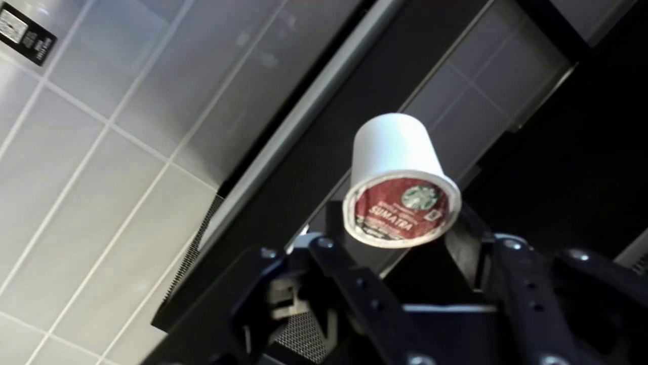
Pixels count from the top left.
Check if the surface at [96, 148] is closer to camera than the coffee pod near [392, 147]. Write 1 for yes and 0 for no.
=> 0
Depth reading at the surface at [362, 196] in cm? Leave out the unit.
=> 15.3
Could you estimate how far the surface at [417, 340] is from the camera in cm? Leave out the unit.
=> 7.3
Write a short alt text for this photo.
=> A Starbucks Sumatra coffee pod held up by a black gripper, with pale tiles behind it.
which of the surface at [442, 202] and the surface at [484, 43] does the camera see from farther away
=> surface at [484, 43]
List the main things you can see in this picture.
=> coffee pod, black gripper, tiled surface, black frame
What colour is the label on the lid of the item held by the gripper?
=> mostly dark red
